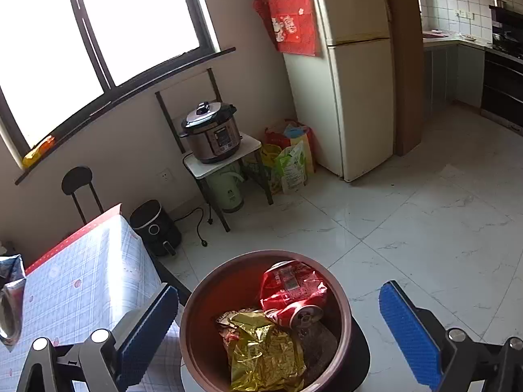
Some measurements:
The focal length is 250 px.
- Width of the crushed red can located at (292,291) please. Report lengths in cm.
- My estimate is 9.4cm.
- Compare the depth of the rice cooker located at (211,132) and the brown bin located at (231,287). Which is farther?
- My answer is the rice cooker.
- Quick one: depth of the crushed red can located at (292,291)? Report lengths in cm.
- Somewhere near 34.6cm.
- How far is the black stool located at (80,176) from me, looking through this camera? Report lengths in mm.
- Its depth is about 982mm.
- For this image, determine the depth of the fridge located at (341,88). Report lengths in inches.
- 43.6in, roughly.
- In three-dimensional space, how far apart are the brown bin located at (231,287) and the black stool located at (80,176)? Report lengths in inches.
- It's about 44.4in.
